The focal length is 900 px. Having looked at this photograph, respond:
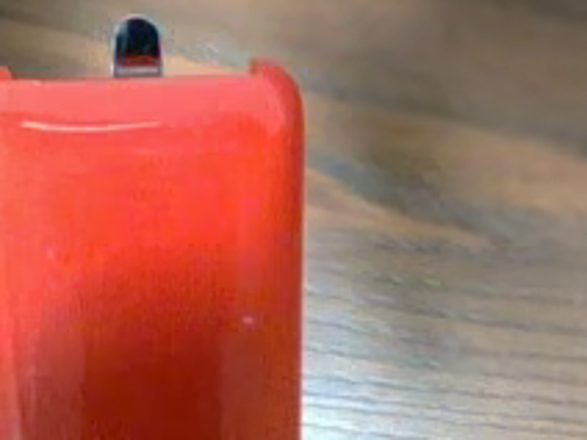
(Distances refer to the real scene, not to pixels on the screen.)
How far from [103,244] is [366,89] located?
0.14 metres

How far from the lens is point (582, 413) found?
0.612 feet

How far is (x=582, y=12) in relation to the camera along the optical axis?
184mm

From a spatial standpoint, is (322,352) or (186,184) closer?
(186,184)

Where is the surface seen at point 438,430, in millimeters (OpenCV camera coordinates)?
(29, 44, 189)

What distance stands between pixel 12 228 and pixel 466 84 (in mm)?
143

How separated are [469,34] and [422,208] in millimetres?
35

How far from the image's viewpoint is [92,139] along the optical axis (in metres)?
0.06

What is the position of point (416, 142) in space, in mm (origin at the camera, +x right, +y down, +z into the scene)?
(24, -15, 187)

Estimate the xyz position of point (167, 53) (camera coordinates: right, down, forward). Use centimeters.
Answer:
(-2.7, -3.4, 18.9)

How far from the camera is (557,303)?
18.6 centimetres

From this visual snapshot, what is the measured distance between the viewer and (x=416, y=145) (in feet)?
0.61

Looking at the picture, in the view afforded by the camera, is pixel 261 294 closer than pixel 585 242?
Yes

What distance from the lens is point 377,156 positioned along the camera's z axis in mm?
187

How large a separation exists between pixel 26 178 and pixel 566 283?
0.15 meters

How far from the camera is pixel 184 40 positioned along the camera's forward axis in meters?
0.19

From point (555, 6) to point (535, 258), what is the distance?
1.91 inches

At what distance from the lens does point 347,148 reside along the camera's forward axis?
0.615ft

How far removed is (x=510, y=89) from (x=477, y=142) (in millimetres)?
12

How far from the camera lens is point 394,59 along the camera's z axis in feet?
0.61

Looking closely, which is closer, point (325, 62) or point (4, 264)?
point (4, 264)
